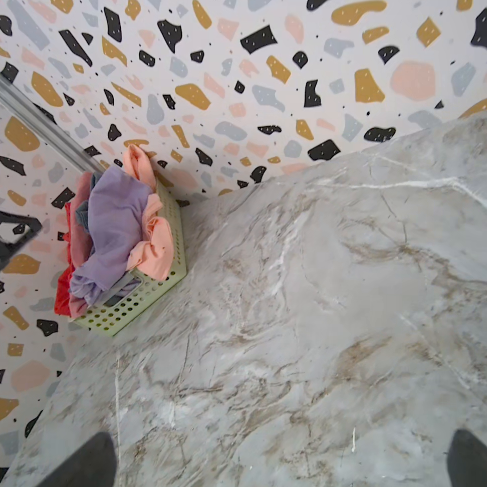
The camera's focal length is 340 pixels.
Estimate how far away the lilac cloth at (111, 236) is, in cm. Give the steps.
Physical size ≈ 20.8 cm
Edges: (97, 300), (125, 173)
Size in pixels = √((125 − 97)² + (300 − 173)²) = 130 px
Depth = focal length × physical size ÷ size in pixels = 340 × 20.8 ÷ 130 = 54.4 cm
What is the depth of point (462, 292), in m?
0.314
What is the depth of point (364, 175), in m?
0.492
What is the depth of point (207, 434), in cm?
38.2
